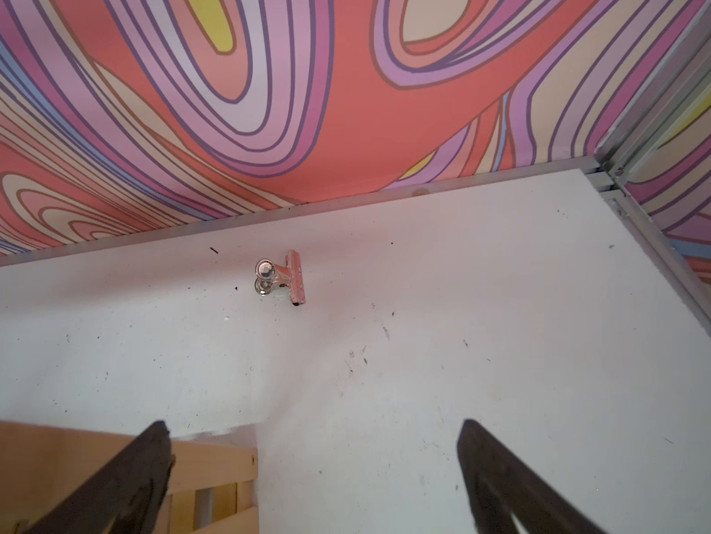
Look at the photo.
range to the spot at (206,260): 362 millimetres
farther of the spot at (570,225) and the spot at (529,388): the spot at (570,225)
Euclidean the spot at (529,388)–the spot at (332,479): 188 millimetres
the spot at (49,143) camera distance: 292 millimetres
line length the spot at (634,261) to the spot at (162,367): 503 millimetres
